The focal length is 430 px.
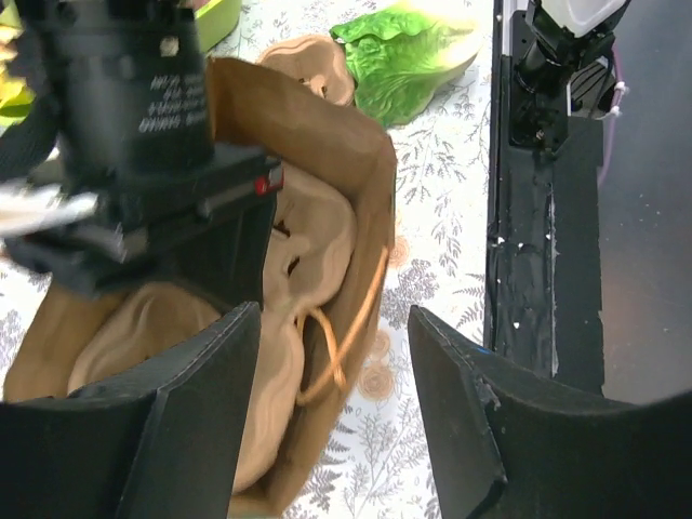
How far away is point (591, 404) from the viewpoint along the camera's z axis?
2.67 inches

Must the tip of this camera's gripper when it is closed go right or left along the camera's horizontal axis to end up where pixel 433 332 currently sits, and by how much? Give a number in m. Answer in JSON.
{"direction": "right", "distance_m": 0.027}

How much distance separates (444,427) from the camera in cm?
9.8

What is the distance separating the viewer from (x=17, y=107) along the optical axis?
0.47 m

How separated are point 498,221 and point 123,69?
0.45 m

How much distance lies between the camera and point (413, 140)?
522 millimetres

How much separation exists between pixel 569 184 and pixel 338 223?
365 millimetres

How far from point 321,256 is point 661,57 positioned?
1.899 ft

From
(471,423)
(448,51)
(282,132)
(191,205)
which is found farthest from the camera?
(448,51)

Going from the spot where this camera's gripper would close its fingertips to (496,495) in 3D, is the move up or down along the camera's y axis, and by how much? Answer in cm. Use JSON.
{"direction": "down", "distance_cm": 2.0}

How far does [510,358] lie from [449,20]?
1.247 ft

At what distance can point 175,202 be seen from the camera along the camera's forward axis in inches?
5.67

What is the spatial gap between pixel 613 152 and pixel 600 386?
0.28 meters

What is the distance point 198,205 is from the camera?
16.1 centimetres

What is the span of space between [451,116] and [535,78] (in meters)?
0.11

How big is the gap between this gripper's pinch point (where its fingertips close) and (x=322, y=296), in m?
0.12

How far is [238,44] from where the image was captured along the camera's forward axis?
0.56m

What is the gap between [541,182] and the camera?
510 millimetres

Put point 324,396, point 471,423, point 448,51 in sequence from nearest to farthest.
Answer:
1. point 471,423
2. point 324,396
3. point 448,51

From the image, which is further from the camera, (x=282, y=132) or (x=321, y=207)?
(x=321, y=207)

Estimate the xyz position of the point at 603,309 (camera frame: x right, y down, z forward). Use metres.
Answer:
(0.300, 0.052, 0.473)

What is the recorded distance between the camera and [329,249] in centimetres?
28.1

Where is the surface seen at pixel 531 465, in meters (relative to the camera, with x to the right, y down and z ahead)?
(0.026, 0.027, 0.056)

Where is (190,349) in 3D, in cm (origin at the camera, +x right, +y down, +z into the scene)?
(-3.4, 2.0, 9.9)

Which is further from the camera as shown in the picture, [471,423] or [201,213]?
[201,213]

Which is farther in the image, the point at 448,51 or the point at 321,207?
the point at 448,51

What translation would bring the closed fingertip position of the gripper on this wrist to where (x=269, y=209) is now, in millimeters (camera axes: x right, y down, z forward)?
(-32, -44, 58)
